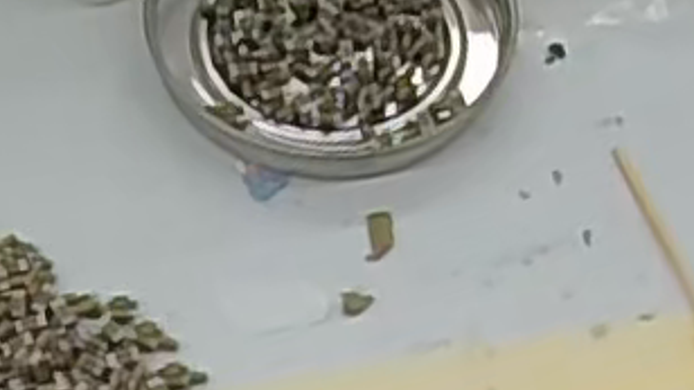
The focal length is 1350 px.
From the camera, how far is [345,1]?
30.3 centimetres

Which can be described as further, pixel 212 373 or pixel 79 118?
pixel 79 118

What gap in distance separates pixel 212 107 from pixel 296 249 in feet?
0.12

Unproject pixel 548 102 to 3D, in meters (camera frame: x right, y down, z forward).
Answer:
(0.044, -0.020, 0.294)

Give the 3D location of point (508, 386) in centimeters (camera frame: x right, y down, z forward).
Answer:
(3.0, 3.6, 25.7)

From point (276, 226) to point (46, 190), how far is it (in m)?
0.05

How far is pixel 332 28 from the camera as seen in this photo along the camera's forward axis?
0.978 ft

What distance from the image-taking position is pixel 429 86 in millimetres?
292

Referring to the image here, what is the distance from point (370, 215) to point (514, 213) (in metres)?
0.03

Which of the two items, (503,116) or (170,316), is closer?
(170,316)

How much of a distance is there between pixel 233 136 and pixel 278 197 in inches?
0.67

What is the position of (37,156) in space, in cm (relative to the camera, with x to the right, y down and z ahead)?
(-6.4, -0.8, 27.8)

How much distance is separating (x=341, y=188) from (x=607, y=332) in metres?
0.06

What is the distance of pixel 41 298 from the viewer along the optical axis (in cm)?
25.7

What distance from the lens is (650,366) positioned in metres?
0.26

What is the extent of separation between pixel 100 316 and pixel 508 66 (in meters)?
0.10

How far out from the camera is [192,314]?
0.26 meters

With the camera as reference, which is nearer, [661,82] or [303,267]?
[303,267]

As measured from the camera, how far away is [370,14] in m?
0.30

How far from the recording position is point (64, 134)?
282 millimetres

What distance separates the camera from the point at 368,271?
0.882 feet
